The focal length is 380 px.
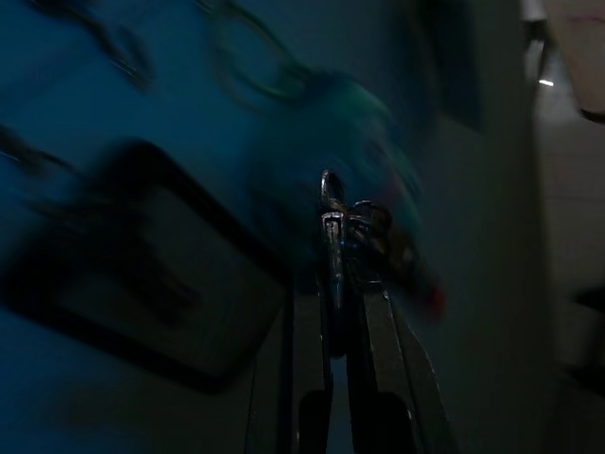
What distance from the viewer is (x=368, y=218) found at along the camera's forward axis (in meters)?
0.121

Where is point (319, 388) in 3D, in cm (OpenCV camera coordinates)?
(0.3, 3.0, 6.9)

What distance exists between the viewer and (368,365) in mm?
72

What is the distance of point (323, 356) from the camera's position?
74 mm

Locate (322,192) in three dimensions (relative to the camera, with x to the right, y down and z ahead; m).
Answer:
(0.006, -0.010, 0.117)

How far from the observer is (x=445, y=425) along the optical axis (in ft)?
0.211

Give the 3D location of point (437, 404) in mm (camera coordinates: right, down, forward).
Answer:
(24, 32, 68)

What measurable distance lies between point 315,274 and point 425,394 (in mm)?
38

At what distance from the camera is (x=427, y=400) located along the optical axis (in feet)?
0.223

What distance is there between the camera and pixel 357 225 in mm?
121

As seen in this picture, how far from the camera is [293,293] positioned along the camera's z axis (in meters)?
0.087

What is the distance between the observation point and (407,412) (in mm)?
65

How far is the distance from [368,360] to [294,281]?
0.029 meters

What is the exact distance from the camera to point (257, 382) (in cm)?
7.1
